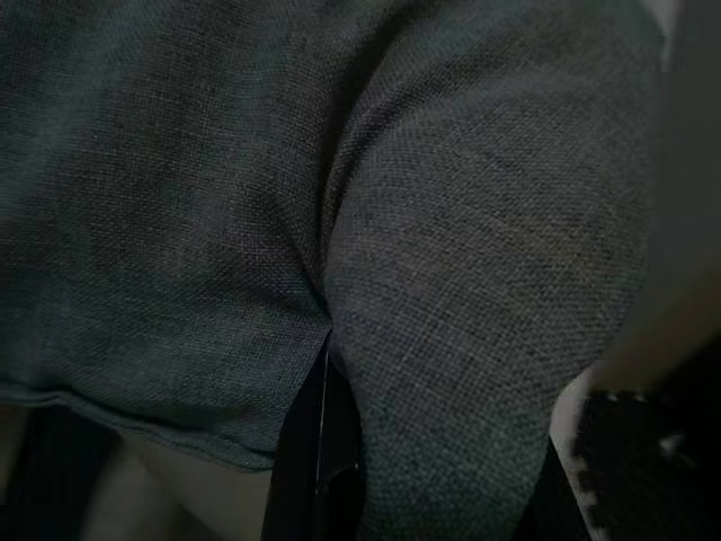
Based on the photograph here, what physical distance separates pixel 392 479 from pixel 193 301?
0.066 meters

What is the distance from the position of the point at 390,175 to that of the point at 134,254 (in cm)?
6.4

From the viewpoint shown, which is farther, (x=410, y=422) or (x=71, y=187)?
(x=71, y=187)

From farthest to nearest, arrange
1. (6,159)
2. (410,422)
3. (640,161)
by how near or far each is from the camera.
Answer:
1. (6,159)
2. (640,161)
3. (410,422)

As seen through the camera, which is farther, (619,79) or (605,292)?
(619,79)

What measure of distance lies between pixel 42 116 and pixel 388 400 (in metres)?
0.104

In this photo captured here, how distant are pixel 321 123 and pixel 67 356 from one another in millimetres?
88

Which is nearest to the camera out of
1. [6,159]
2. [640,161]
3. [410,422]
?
[410,422]

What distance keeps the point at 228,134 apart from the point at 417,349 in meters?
0.066

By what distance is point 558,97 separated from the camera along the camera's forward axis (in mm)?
82

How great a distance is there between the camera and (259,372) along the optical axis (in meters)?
0.108

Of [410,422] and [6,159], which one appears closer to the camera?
[410,422]

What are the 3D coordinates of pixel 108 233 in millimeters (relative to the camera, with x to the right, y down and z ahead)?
(-58, -7, 104)

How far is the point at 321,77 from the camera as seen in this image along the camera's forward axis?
0.095 meters

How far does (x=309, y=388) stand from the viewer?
0.076 metres

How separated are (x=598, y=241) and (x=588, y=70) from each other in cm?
3.8

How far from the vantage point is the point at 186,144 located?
101 millimetres

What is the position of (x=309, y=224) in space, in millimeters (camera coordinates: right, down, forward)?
(-11, -9, 98)

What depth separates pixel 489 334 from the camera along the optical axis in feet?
0.205

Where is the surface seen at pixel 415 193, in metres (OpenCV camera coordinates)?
(0.009, -0.012, 0.075)

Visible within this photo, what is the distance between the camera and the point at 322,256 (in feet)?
0.319

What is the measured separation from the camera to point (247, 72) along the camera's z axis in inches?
3.89

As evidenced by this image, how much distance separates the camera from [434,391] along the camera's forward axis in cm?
6.1
